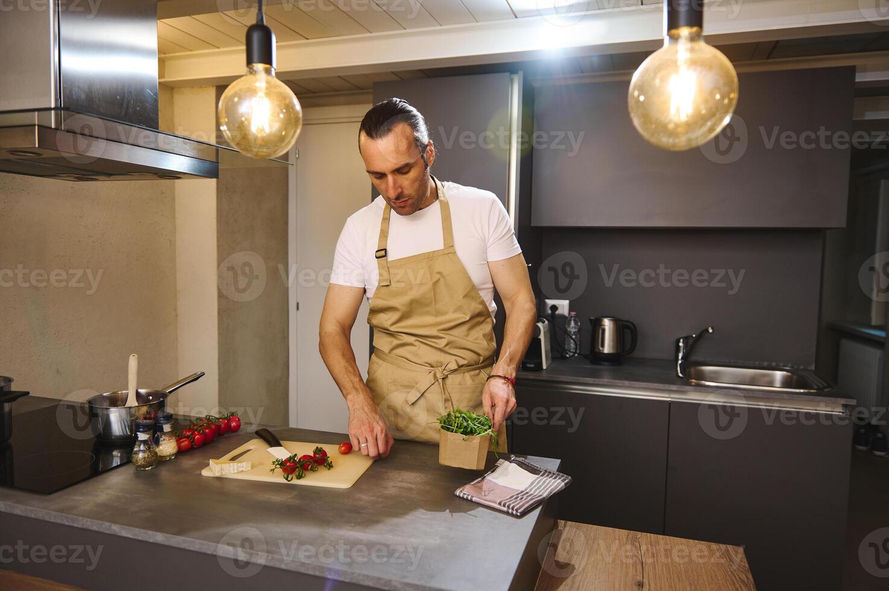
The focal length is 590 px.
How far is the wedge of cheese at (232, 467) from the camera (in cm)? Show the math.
Edges: (208, 467), (250, 469)
True size parallel to the image plane ≈ 10.2 cm
Size in the image = √((250 − 208)² + (469 − 467)²) = 42 px
Depth = focal length × true size / size in the image = 590 × 10.2 / 42 = 143.3 cm
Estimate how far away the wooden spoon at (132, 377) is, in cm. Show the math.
Edges: (134, 353), (131, 407)
True size parallel to the image plane ≈ 15.1 cm
Size in the image = √((134 − 131)² + (407 − 353)²) = 54 px
Depth = focal length × true size / size in the image = 590 × 15.1 / 54 = 165.0 cm
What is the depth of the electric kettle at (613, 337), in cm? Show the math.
Edges: (590, 340), (637, 340)
True size parallel to the image plane ≈ 24.1 cm
Size in the image = 637 − 590 = 47 px
Depth = focal length × true size / size in the image = 590 × 24.1 / 47 = 302.5 cm
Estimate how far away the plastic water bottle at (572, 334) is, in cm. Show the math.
Edges: (573, 311), (571, 357)
True size parallel to the image plane ≈ 25.3 cm
Size in the image = √((573 − 571)² + (357 − 311)²) = 46 px
Depth = focal length × true size / size in the image = 590 × 25.3 / 46 = 324.5 cm
